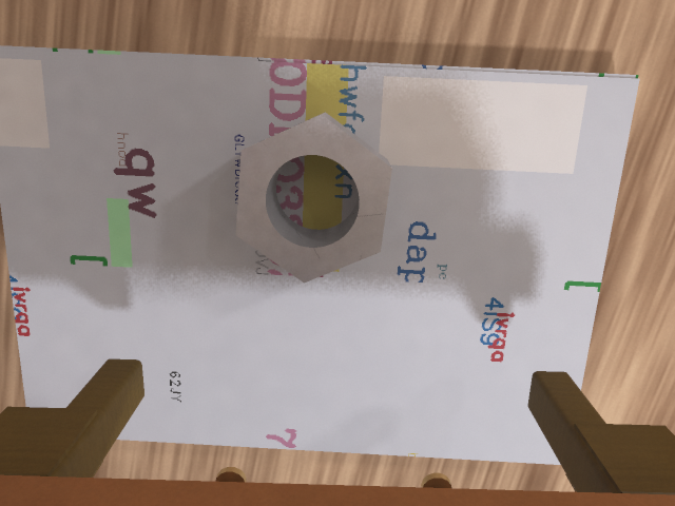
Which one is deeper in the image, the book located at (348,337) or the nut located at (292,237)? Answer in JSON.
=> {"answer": "book"}
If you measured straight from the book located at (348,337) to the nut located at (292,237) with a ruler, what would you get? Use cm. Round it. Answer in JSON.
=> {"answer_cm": 4}
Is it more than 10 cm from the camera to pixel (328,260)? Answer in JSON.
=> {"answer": true}
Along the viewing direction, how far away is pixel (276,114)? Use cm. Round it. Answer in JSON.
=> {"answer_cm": 16}
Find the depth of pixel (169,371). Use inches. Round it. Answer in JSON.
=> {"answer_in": 7}
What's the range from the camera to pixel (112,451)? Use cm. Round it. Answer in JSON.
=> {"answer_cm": 21}
